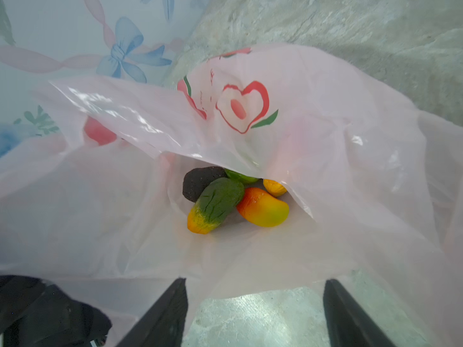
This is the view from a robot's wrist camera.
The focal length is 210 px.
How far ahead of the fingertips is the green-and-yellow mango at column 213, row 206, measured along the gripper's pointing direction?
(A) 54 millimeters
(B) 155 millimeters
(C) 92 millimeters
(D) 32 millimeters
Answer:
(B) 155 millimeters
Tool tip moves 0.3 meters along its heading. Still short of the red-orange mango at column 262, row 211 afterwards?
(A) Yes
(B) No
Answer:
(B) No
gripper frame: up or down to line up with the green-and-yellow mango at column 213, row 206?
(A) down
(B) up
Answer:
(A) down
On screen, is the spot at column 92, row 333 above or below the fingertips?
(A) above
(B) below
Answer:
(B) below
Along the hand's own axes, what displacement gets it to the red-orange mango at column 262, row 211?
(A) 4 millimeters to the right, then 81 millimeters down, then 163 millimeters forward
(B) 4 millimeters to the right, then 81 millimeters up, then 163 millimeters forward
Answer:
(A) 4 millimeters to the right, then 81 millimeters down, then 163 millimeters forward
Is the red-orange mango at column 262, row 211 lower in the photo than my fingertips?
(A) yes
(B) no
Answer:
(B) no
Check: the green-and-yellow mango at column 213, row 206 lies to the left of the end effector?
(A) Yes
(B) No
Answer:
(A) Yes
